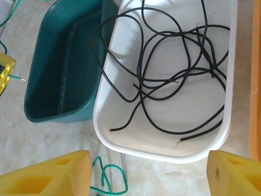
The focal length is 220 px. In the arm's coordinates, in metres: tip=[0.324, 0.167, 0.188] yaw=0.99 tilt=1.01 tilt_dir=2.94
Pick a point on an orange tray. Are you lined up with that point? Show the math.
Orange tray: pixel (259, 54)
Going straight down, the gripper lands at: (233, 175)
Error right in the picture ≈ 0.052 m
Error up in the picture ≈ 0.098 m
Picture right, in the arm's axes = (cos(yaw), sin(yaw)) = (cos(0.99), sin(0.99)) = (0.549, 0.836)
Picture up, in the arm's axes = (-sin(yaw), cos(yaw)) = (-0.836, 0.549)
Move = error right × picture right + error up × picture up = 0.052 × (0.549, 0.836) + 0.098 × (-0.836, 0.549) = (-0.053, 0.097) m
New position = tip + move = (0.324, 0.167) + (-0.053, 0.097) = (0.271, 0.264) m
Length of the move = √((-0.053)² + 0.097²) = 0.111 m
Lined up (within 0.02 m)? 0.111 ≥ 0.02, so no
